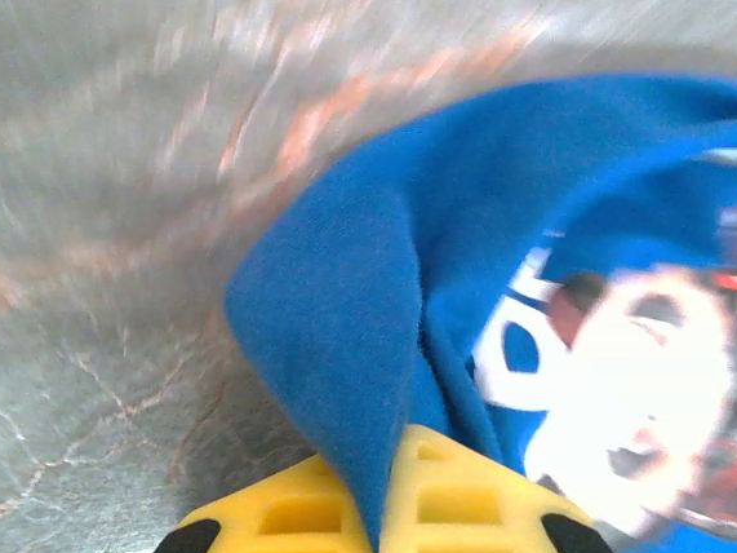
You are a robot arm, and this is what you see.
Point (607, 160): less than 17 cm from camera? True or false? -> true
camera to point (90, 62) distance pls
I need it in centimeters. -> About 10.9 cm.
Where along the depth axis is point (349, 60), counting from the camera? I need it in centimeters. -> Somewhere near 13.0 cm.
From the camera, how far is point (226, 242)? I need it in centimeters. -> It's roughly 12.4 cm from the lens.
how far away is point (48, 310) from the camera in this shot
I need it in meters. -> Looks like 0.112 m.
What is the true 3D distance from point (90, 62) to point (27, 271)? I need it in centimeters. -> Close to 4.7 cm.
